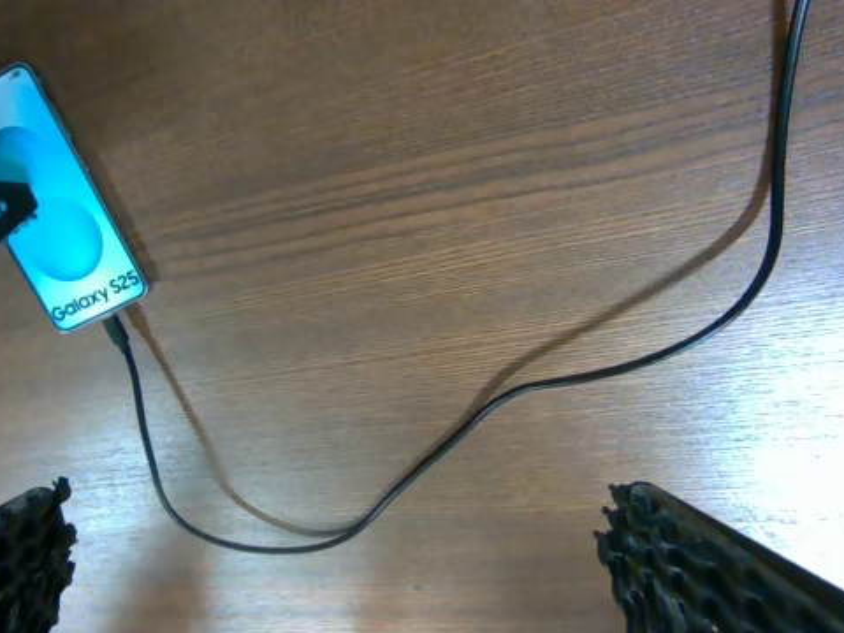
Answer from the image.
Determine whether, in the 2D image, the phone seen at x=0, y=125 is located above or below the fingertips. above
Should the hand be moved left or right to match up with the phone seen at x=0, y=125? left
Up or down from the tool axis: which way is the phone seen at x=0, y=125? up
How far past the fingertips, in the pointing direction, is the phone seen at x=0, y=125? approximately 27.3 cm
